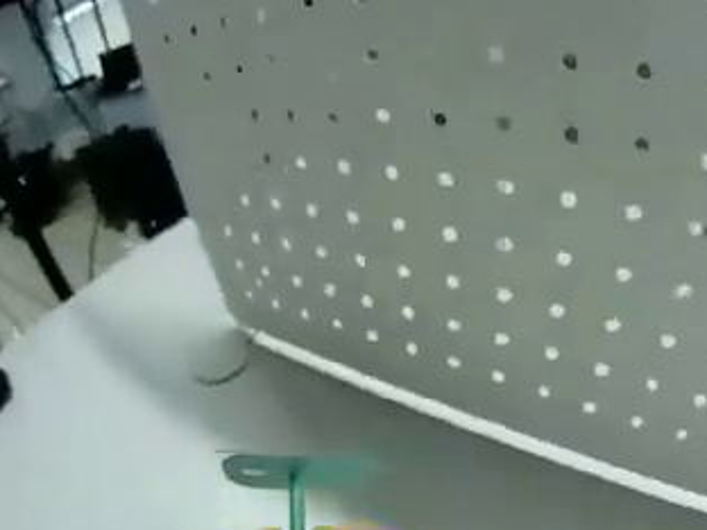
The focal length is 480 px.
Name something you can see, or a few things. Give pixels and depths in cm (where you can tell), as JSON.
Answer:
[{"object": "small round disc", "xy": [225, 354], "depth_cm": 35.4}, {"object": "white perforated mounting plate", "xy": [583, 87], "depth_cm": 14.0}, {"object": "thin green T-shaped hook", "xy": [288, 483]}]

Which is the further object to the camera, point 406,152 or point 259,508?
point 259,508

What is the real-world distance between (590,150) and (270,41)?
14.3cm

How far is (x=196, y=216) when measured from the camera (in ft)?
1.042

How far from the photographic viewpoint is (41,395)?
0.342 meters

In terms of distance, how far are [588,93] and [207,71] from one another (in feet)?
0.610

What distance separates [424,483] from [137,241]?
8.098ft

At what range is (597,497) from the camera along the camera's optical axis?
0.213 m

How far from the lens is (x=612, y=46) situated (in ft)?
0.413

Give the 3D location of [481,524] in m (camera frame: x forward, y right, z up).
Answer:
(0.215, 0.069, -0.130)

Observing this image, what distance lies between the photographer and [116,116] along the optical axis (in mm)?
2379

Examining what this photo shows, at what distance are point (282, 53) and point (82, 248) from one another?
2763 millimetres

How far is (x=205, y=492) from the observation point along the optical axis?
25.2cm

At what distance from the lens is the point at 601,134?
14.5cm

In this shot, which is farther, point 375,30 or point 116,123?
point 116,123

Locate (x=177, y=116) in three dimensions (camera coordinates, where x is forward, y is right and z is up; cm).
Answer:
(26.8, -10.4, 9.2)

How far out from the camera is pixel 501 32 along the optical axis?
0.146m
